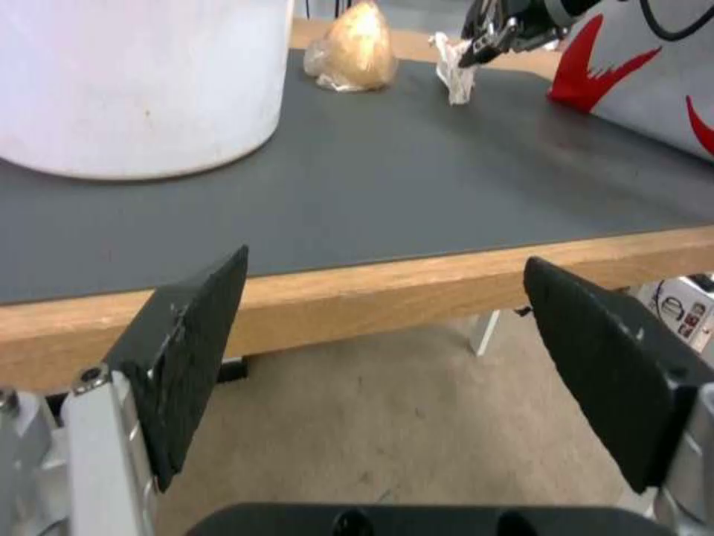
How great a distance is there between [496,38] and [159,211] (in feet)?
1.13

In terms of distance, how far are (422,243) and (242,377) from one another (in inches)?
39.53

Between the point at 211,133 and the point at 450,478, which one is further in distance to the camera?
the point at 450,478

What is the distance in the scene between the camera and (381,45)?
372 mm

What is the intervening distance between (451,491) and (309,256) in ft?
3.01

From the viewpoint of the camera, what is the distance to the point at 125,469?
0.06m

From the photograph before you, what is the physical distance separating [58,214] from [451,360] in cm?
121.4

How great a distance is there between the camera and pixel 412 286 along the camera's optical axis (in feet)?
0.60

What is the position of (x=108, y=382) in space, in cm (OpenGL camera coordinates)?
(-4.9, -1.7, -7.1)

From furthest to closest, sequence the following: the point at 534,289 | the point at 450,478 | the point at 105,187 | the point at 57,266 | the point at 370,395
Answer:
the point at 370,395 > the point at 450,478 > the point at 105,187 > the point at 57,266 > the point at 534,289

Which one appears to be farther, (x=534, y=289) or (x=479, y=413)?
(x=479, y=413)

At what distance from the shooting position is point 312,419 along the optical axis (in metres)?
1.03

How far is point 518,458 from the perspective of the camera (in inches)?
40.41

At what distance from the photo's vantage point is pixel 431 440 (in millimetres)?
1030

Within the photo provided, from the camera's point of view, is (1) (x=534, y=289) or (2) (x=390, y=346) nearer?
(1) (x=534, y=289)

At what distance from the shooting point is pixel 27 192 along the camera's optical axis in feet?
0.59

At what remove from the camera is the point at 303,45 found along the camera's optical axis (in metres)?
0.52

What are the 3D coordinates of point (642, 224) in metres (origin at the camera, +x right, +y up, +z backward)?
(0.212, 0.024, -0.264)

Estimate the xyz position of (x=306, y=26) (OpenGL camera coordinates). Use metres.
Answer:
(-0.085, 0.316, -0.628)

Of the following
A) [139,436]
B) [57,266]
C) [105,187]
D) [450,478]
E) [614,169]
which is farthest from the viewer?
[450,478]

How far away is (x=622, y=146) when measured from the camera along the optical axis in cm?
39.3

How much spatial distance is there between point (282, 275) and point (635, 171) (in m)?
0.35

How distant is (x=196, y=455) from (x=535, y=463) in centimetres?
92.6
